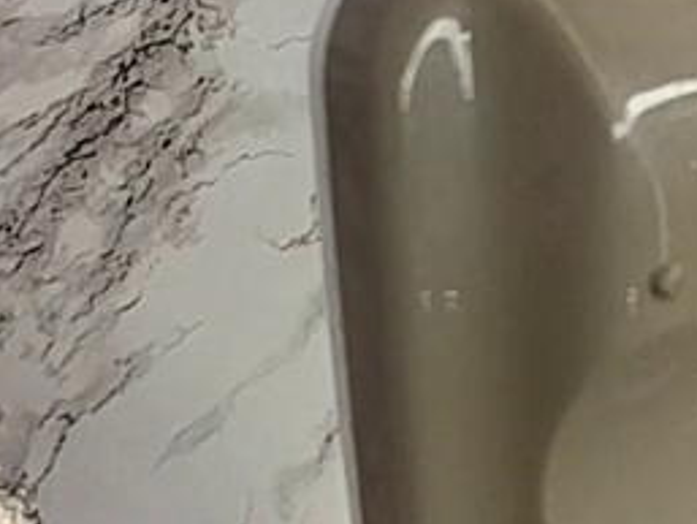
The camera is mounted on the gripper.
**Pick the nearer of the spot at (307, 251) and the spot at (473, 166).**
the spot at (473, 166)

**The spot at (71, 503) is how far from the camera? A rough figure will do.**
around 20 cm

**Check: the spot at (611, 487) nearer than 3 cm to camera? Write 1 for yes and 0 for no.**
0

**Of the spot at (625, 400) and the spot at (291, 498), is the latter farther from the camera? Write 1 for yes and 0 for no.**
1

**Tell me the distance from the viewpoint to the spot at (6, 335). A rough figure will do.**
around 20 cm

